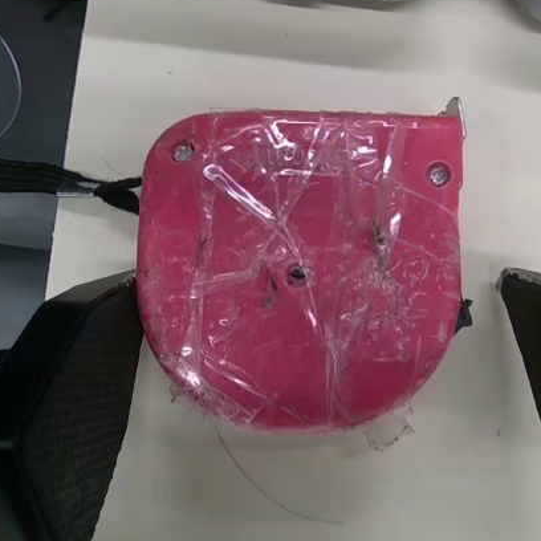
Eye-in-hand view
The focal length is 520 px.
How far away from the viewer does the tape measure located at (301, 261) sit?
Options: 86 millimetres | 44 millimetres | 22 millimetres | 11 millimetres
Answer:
86 millimetres
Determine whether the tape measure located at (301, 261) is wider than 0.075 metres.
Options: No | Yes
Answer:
No
